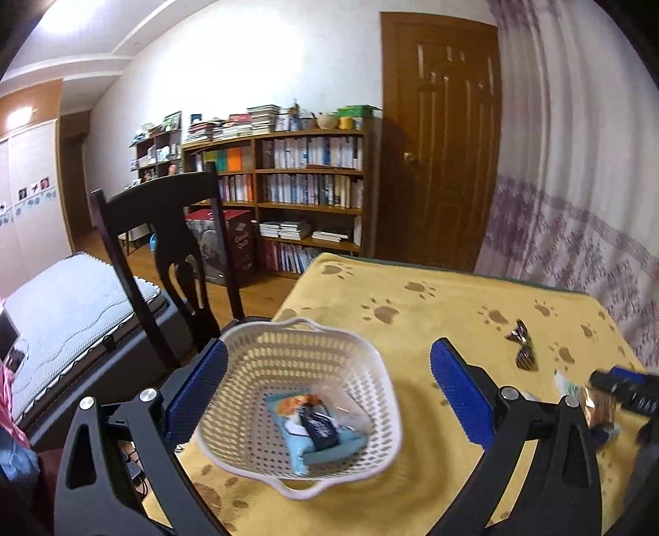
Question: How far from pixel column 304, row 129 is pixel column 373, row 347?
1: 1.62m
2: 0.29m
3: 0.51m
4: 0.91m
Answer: 1

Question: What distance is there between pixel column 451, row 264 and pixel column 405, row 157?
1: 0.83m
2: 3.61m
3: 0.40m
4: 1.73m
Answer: 1

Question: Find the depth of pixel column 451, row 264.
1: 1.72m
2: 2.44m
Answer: 1

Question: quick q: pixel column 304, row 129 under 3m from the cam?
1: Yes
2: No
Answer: 1

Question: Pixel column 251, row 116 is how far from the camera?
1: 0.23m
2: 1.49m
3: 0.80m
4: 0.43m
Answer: 2

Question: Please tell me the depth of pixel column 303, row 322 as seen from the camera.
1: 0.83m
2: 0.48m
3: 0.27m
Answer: 3

